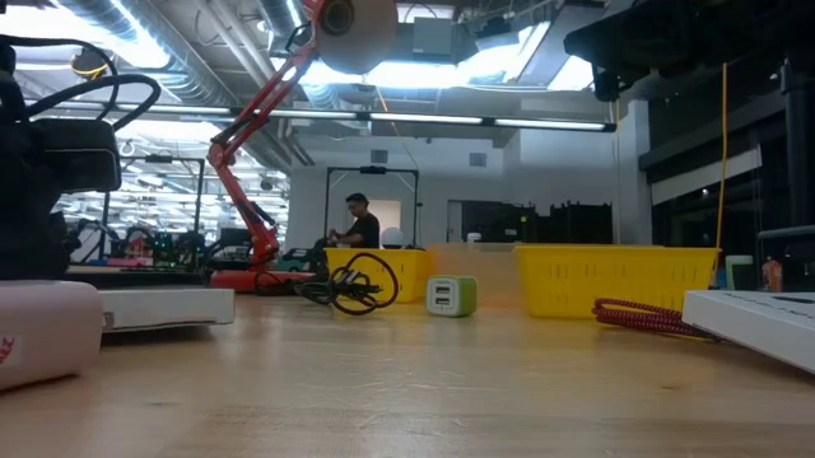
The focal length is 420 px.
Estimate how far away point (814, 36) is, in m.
0.320
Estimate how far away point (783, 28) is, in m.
0.306
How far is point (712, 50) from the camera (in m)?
0.297
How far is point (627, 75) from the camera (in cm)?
33.5
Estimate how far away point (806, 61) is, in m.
0.335
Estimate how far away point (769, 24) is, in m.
0.241
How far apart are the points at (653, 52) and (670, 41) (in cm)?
1.3
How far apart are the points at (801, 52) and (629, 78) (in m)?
0.140
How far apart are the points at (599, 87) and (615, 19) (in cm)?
11.3
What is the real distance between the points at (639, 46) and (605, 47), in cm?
2.3
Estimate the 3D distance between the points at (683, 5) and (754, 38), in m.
0.077
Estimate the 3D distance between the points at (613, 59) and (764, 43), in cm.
10.4
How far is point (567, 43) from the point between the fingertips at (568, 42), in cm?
0.2
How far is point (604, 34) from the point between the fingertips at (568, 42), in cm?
2.4
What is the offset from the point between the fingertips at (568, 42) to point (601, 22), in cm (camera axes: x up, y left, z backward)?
1.1, -2.1, 0.8
